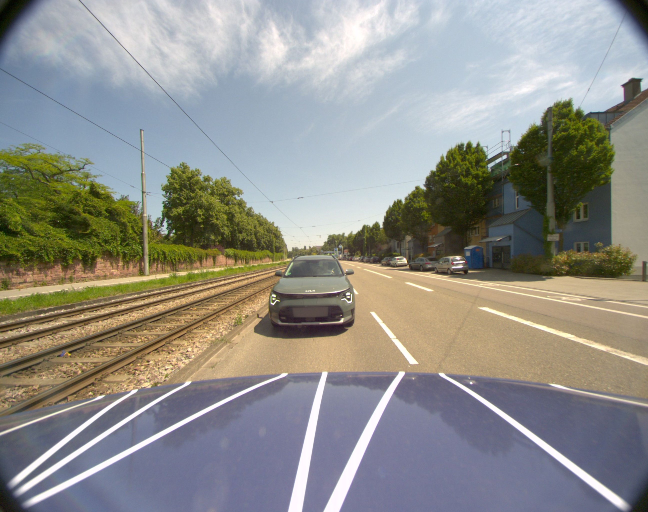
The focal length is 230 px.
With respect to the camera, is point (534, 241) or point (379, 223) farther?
point (379, 223)

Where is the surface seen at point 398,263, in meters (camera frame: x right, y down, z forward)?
(10.75, 0.67, 33.29)

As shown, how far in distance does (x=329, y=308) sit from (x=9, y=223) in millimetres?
16342

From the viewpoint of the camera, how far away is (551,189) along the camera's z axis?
1443cm

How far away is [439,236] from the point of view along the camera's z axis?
103 feet

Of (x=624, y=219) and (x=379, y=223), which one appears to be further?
(x=379, y=223)

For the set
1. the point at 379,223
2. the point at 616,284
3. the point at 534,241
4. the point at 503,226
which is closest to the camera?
the point at 616,284

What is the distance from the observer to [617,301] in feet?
26.5

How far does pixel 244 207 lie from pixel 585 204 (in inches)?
1930

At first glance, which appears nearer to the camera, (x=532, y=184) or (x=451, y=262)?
(x=532, y=184)

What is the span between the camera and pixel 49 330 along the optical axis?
5.98 meters

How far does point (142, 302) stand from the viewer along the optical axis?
9.32 meters

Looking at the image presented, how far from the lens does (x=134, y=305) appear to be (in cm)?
887

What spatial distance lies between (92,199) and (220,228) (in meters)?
18.9

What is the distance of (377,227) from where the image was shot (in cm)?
6490

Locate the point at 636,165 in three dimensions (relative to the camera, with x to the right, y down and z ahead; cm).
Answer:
(1952, -584, 1428)

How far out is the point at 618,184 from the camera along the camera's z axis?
47.0ft

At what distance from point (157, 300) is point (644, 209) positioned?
28.2 m

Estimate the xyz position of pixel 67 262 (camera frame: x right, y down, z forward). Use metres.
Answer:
(-14.41, 0.22, 12.73)

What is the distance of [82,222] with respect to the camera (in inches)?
532

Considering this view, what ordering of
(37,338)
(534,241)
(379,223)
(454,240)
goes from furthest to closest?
(379,223), (454,240), (534,241), (37,338)

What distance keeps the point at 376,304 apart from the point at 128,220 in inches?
767

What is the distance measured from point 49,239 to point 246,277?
11.4m
